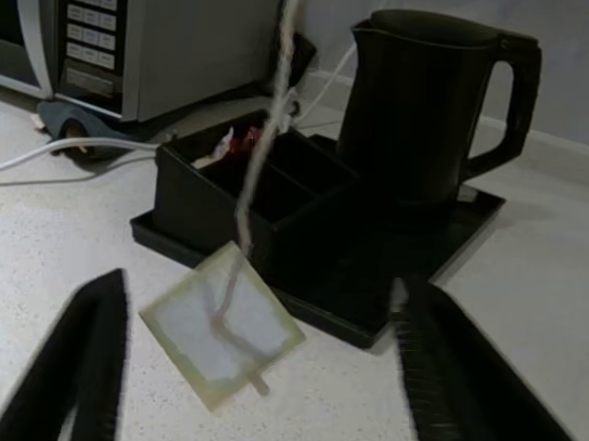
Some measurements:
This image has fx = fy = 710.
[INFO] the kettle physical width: 7 inches
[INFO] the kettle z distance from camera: 24 inches
